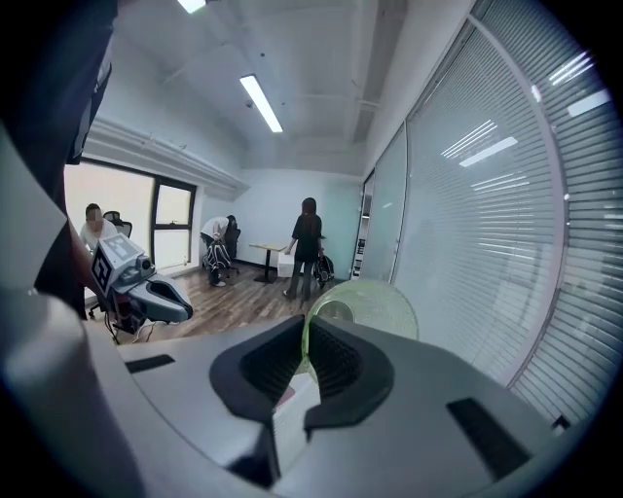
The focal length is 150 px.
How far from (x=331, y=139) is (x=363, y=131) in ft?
2.59

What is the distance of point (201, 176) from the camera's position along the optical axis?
2340 mm

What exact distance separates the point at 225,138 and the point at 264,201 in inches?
69.76

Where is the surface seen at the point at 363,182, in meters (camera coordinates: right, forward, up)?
(1.206, 3.027, 1.409)

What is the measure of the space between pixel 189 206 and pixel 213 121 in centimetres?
188.9

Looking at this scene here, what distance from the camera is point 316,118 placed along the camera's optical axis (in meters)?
2.53

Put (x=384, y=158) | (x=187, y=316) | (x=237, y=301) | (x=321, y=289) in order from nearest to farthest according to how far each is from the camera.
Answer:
(x=187, y=316)
(x=384, y=158)
(x=237, y=301)
(x=321, y=289)

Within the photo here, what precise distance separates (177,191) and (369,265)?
12.193 feet

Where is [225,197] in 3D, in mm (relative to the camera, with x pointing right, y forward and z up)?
(-2128, 3340, 1205)

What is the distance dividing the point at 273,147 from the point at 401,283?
3.99 meters

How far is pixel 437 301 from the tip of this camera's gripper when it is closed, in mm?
886

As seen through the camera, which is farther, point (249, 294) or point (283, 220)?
point (283, 220)

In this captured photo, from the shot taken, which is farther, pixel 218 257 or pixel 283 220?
pixel 283 220

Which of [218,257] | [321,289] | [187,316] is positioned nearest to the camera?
[187,316]

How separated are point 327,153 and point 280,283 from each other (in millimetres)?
3167

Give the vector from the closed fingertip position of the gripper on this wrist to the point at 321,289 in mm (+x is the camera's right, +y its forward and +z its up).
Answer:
(252, 2760, -827)

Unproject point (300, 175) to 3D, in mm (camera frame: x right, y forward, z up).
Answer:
(-217, 3294, 1661)

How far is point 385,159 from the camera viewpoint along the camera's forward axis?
167.1cm

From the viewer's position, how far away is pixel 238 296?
2159 millimetres

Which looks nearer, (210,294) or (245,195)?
(210,294)

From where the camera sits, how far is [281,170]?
10.960 ft

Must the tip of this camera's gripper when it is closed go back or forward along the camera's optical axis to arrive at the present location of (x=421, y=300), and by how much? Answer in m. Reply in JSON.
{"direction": "forward", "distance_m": 0.647}

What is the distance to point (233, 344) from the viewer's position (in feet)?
0.20

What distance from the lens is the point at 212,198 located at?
295.9 cm

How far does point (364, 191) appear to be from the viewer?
9.926 feet

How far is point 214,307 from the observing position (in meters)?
1.72

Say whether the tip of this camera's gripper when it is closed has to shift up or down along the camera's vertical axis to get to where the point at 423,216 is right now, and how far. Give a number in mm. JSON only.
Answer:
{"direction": "up", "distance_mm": 253}
